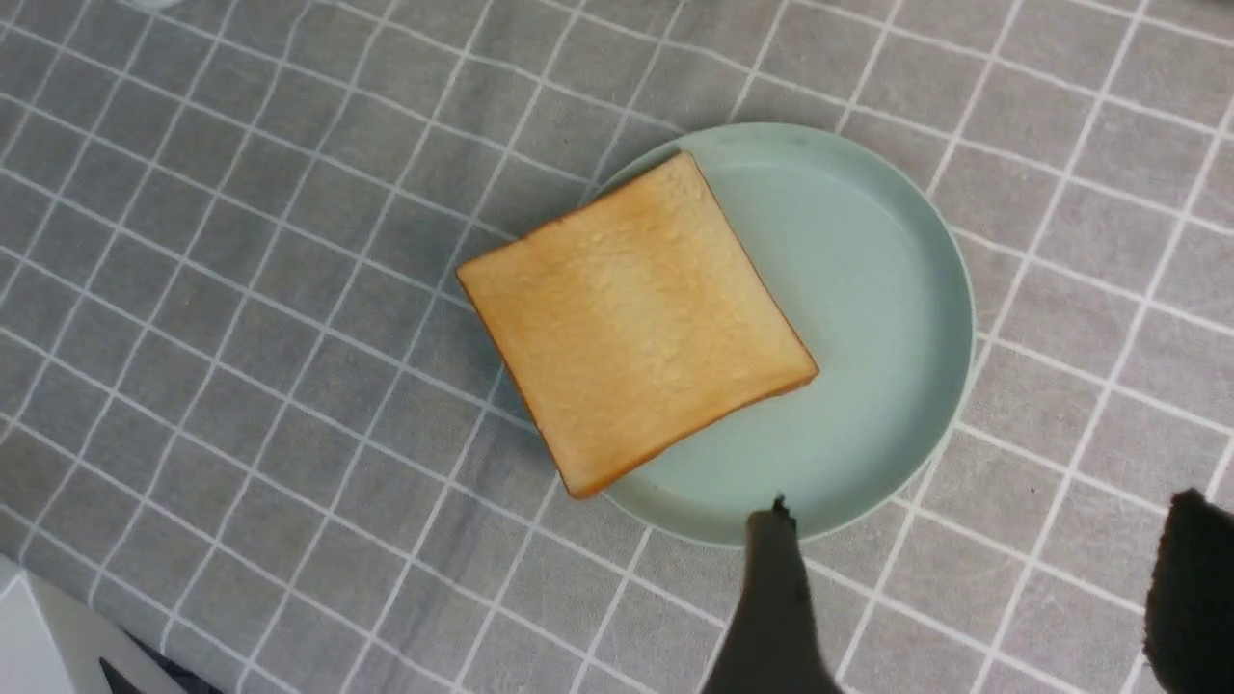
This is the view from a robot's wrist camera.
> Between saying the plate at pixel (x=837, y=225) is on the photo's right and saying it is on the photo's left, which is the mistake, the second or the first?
the second
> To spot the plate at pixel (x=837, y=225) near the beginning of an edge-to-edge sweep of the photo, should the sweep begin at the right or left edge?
right
